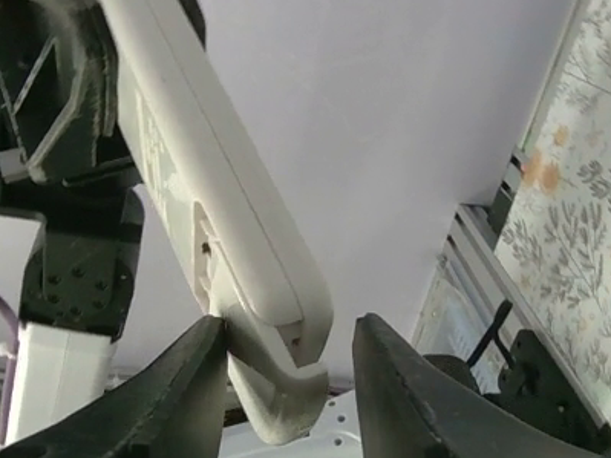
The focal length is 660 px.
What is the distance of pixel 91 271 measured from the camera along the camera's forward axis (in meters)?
0.334

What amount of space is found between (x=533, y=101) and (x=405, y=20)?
0.172m

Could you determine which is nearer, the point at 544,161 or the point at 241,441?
the point at 241,441

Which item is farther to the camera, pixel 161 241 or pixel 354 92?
pixel 161 241

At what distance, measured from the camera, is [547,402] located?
1.722 feet

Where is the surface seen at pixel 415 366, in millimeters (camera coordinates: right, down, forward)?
(17, 22, 105)

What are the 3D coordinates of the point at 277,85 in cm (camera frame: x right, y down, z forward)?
(-2.9, -14.6, 67.9)

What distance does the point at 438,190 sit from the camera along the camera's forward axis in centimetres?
76.6

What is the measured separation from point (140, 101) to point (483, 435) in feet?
0.356

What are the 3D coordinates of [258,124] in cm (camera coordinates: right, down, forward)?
(-5.0, -10.9, 69.7)

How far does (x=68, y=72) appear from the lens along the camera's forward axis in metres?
0.178

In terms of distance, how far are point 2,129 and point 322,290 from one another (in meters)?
0.228

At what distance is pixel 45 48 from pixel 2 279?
62.7 cm

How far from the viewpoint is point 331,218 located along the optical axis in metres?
0.768

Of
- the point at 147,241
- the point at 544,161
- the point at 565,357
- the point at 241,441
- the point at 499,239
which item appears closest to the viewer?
the point at 241,441

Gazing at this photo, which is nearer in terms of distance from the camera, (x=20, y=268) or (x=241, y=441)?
(x=241, y=441)

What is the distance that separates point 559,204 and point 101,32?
50.0 cm

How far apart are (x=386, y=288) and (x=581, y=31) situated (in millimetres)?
381

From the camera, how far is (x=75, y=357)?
37.2 centimetres

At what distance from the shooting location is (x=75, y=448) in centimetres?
7.3

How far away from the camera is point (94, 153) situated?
0.696 ft

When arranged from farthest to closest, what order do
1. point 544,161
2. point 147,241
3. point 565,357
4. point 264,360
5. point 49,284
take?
point 147,241
point 544,161
point 565,357
point 49,284
point 264,360

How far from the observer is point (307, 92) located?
68.6 cm
